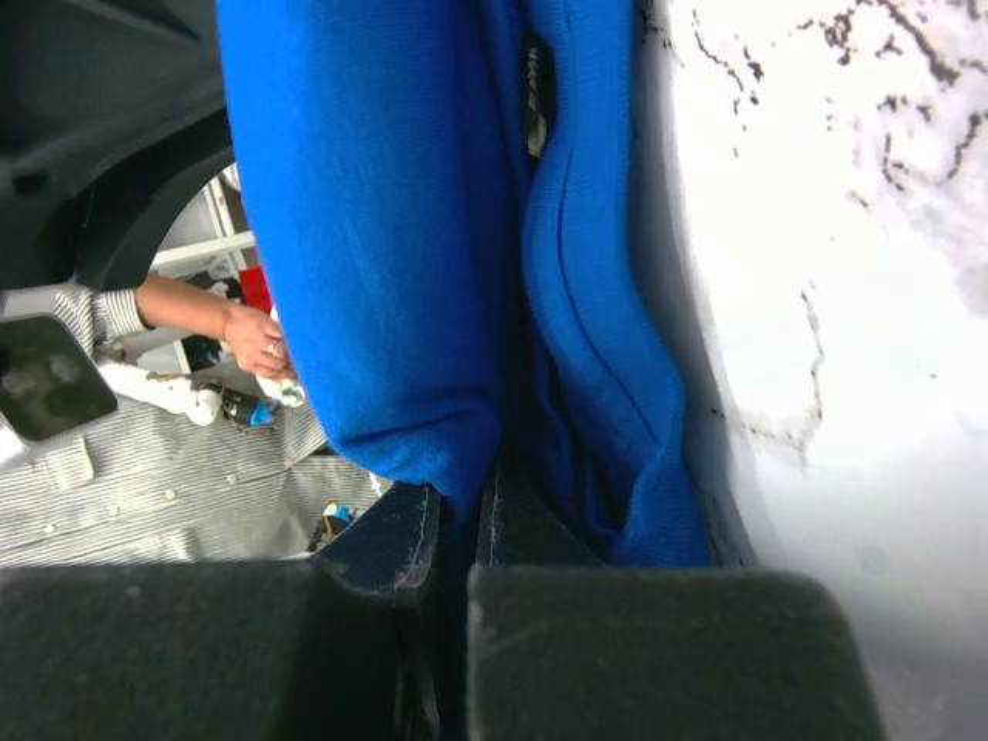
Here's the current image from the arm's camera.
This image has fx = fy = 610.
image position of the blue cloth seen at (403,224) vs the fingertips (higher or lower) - Higher.
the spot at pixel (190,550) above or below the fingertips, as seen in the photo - Below.
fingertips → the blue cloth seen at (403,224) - 7 centimeters.
